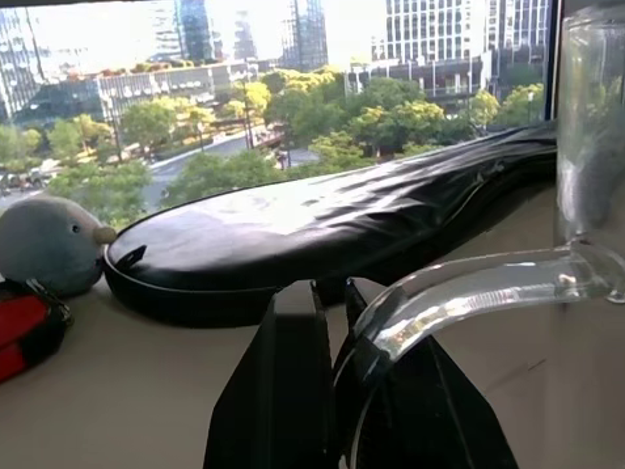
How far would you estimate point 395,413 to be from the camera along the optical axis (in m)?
0.063

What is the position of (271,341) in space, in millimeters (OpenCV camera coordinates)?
(-6, 15, 72)

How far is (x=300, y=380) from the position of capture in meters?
0.065

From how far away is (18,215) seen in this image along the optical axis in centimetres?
30.6

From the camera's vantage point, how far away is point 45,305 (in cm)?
26.6

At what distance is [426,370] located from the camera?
69 millimetres

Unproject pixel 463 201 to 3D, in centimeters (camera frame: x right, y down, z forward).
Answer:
(9.6, -2.1, 33.6)

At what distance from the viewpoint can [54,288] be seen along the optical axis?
30.8 centimetres

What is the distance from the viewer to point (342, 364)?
0.239 feet

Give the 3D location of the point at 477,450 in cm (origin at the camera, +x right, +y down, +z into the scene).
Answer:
(2.0, 2.6, 6.1)

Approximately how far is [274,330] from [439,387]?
0.078 feet

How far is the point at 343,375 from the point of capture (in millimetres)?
71

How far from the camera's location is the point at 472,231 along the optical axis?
1.117ft
